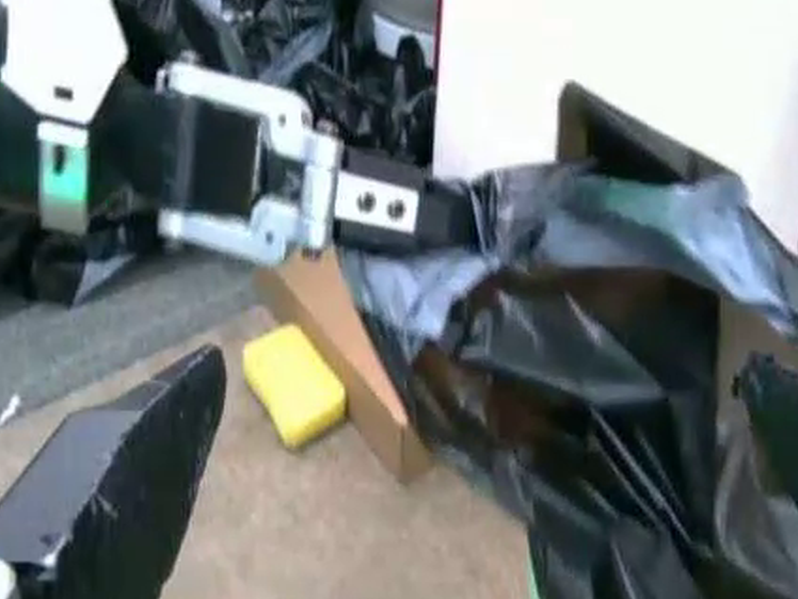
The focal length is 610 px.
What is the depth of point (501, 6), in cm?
68.5
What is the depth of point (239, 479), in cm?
57.4
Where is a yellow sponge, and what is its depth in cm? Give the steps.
Position in the image: (290, 377)
Opposite edges: (267, 336), (323, 430)
Apparent size = √((323 − 267)² + (430 − 336)²) = 109 px
True size ≈ 10.8 cm
Depth = focal length × true size / apparent size = 610 × 10.8 / 109 = 60.4 cm
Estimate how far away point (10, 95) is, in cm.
17.3
